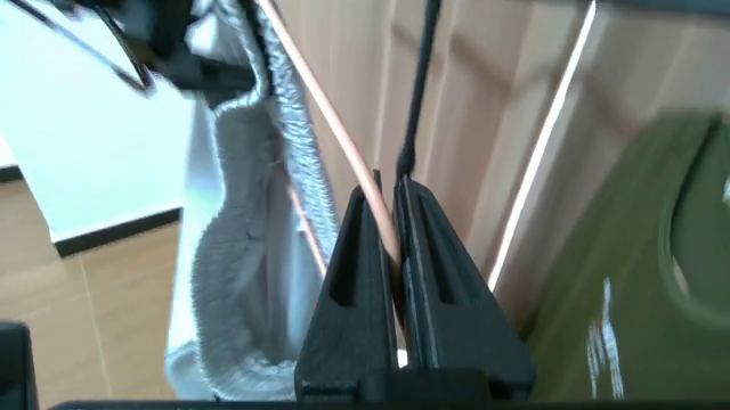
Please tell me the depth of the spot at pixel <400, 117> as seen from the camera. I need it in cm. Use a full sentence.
The spot at pixel <400, 117> has a depth from the camera of 74 cm.
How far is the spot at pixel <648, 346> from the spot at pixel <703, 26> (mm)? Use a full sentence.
The estimated distance from the spot at pixel <703, 26> to the spot at pixel <648, 346> is 313 mm.
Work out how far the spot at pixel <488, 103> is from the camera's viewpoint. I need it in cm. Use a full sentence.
From the viewpoint of this photo, the spot at pixel <488, 103> is 57 cm away.
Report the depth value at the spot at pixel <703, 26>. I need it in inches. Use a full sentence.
Relative to the camera, the spot at pixel <703, 26> sits at a depth of 14 in.
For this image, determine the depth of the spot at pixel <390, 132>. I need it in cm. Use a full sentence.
The spot at pixel <390, 132> is at a depth of 78 cm.
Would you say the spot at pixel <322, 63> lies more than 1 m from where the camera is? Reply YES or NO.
NO
